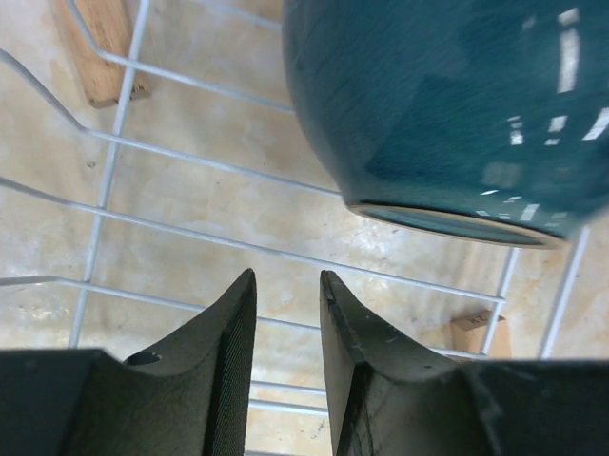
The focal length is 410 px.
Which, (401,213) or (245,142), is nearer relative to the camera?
(401,213)

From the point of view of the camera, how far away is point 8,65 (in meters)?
0.168

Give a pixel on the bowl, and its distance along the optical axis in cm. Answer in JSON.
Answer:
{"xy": [487, 104], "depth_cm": 7.8}

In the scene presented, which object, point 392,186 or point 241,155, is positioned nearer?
point 392,186

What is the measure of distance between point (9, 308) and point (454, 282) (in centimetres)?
22.1

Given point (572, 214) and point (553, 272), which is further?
point (553, 272)

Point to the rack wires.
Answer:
(202, 236)

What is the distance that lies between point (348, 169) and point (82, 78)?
0.426 ft

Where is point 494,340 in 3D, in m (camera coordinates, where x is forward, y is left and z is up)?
(0.222, -0.101, -0.060)

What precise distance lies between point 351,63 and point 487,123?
0.098 ft

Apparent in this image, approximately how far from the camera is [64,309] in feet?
0.608

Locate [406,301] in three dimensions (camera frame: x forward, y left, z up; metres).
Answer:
(0.224, -0.055, -0.040)

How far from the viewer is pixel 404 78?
8.2 cm

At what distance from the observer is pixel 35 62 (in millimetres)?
170

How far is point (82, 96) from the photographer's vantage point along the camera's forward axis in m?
0.175

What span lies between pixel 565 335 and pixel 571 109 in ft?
0.730

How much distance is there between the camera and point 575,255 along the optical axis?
244mm

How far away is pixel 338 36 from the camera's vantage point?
8.7cm

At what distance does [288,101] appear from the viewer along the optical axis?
0.196 m
